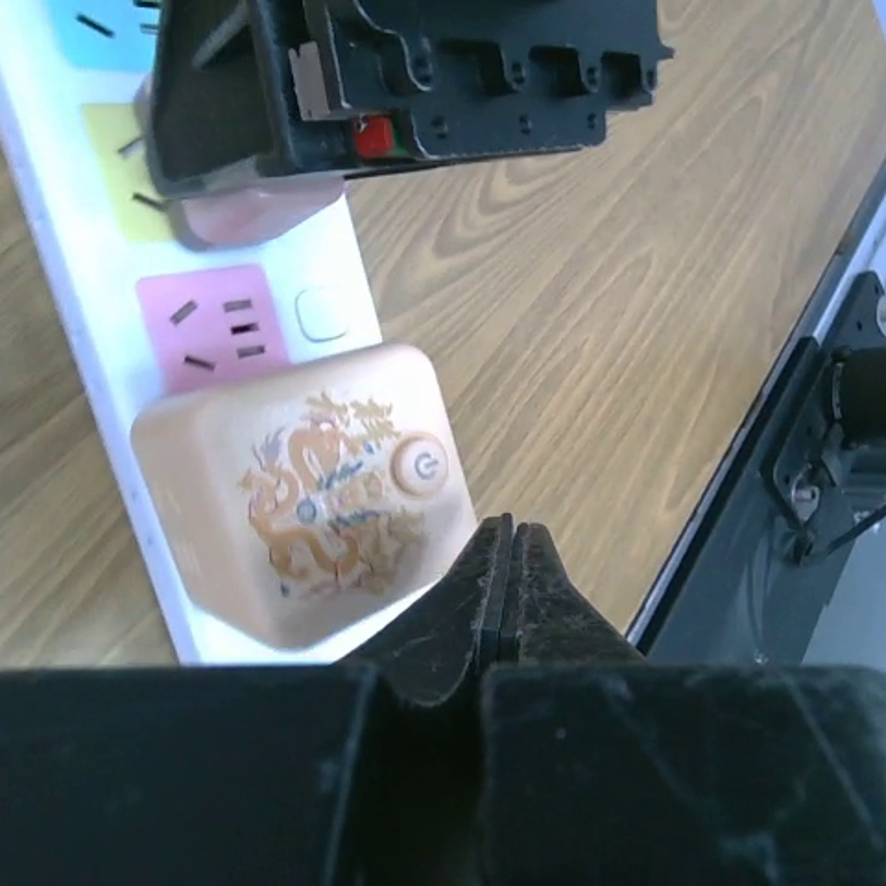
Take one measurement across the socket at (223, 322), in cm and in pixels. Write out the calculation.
True span ≈ 3.3 cm
Edge pixels: (149, 338), (276, 312)
Span in pixels = sqrt((276 - 149)^2 + (338 - 312)^2) = 130 px
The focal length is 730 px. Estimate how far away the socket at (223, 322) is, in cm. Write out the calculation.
Distance = focal length * true span / span in pixels = 730 * 3.3 / 130 = 18.5 cm
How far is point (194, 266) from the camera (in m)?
0.19
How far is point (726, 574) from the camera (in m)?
0.39
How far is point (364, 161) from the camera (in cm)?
11.0
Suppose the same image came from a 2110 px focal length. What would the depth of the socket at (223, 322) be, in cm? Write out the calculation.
Distance = focal length * true span / span in pixels = 2110 * 3.3 / 130 = 53.6 cm
